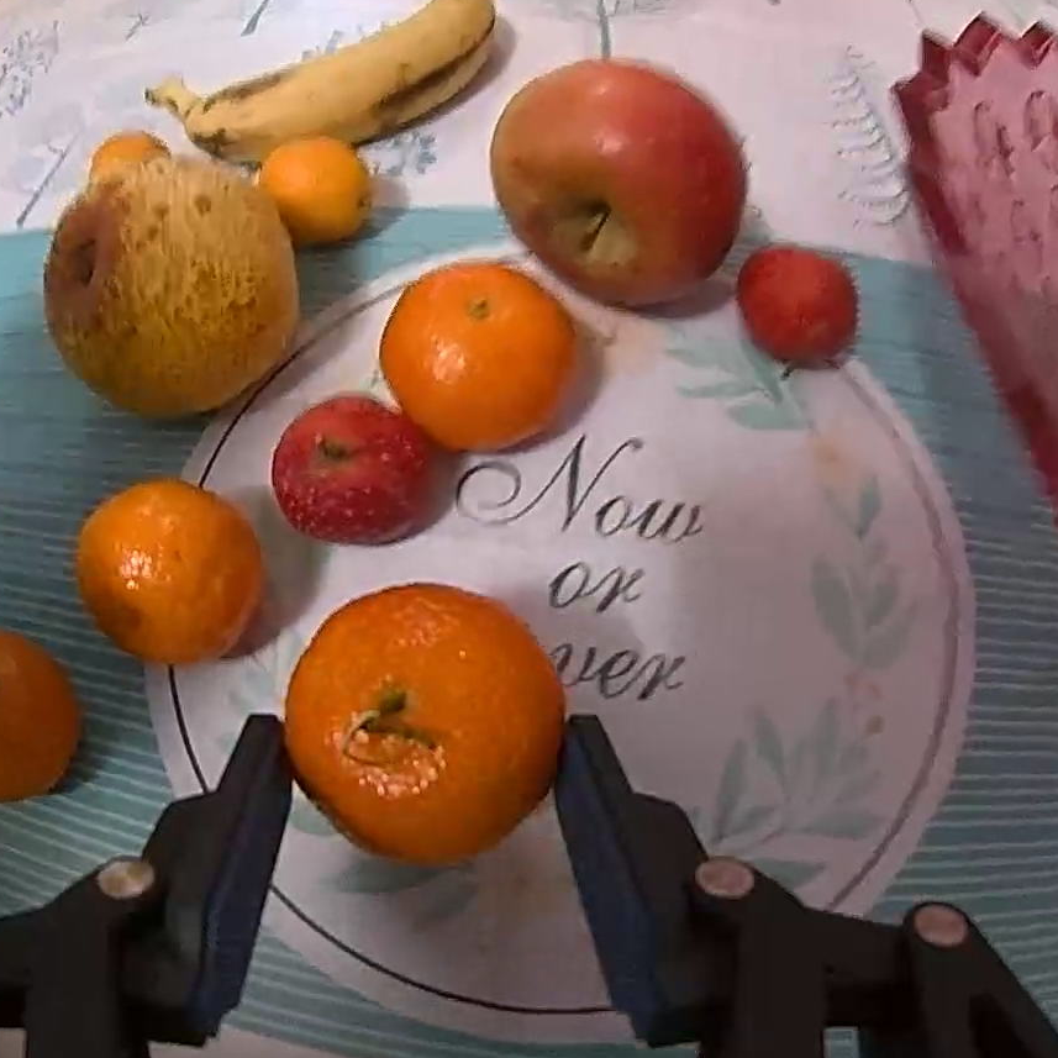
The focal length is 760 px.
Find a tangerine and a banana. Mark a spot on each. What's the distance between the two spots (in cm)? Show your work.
Tangerine: at (421, 726), depth: about 10.6 cm
Banana: at (373, 85), depth: about 21.8 cm
Gap across the image: about 17.7 cm
Depth gap = 21.8 - 10.6 = 11.2 cm
Total distance = sqrt(gap across the image^2 + depth gap^2) = sqrt(17.7^2 + 11.2^2) = 20.9 cm
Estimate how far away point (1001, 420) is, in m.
0.169
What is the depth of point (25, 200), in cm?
26.1
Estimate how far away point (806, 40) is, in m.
0.250
